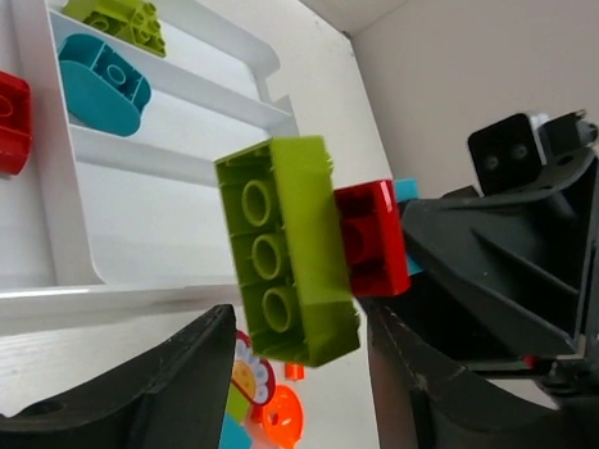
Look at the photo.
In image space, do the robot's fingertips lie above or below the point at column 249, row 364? above
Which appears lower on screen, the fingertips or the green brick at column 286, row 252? the fingertips
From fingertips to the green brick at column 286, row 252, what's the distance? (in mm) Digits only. 21
